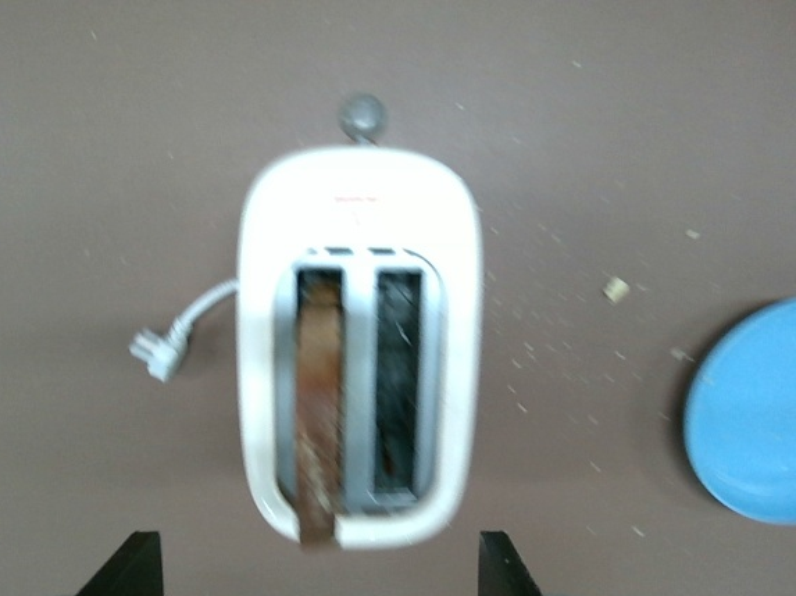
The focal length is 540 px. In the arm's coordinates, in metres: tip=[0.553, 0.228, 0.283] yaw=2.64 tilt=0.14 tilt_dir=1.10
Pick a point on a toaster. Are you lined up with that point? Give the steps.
Toaster: at (359, 209)
Going straight down, the gripper lands at: (329, 464)
Gap right in the image: about 0.015 m
Gap up in the image: about 0.100 m
Image right, in the arm's axes = (cos(yaw), sin(yaw)) = (cos(2.64), sin(2.64)) = (-0.877, 0.481)
Image up, in the arm's axes = (-sin(yaw), cos(yaw)) = (-0.481, -0.877)
Move = gap right * image right + gap up * image up = 0.015 * (-0.877, 0.481) + 0.100 * (-0.481, -0.877) = (-0.061, -0.080) m
Goal = tip + move = (0.553, 0.228) + (-0.061, -0.080) = (0.492, 0.148) m
Distance to move = sqrt((-0.061)^2 + (-0.080)^2) = 0.101 m
Lined up (within 0.02 m)? 0.101 >= 0.02, so no
